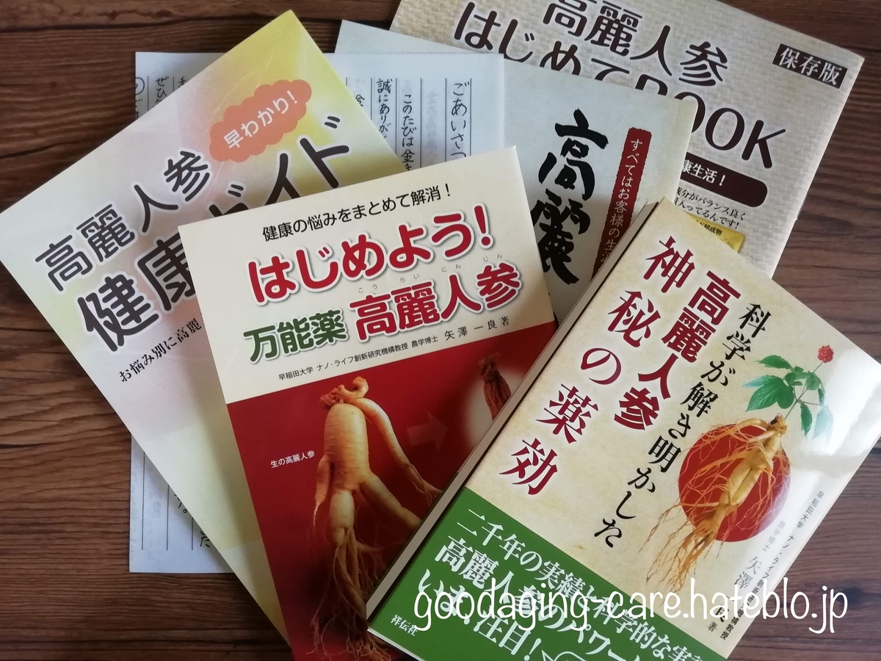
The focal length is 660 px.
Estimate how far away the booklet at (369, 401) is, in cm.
25.7
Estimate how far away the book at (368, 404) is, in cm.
25.7
